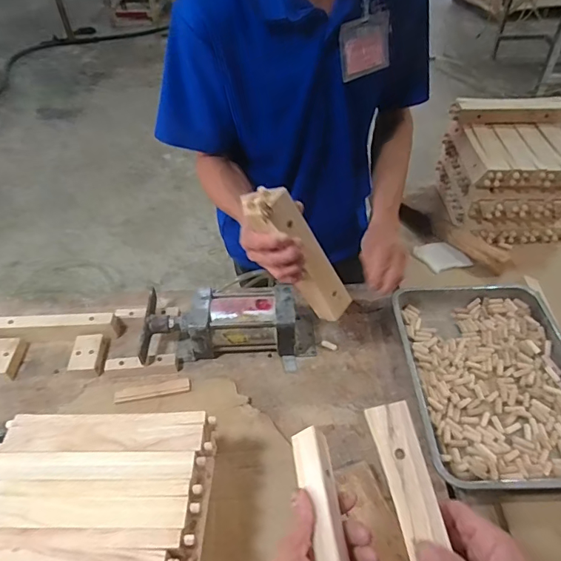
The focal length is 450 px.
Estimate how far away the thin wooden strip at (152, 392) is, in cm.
78.6
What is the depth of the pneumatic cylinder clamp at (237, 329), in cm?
82.8
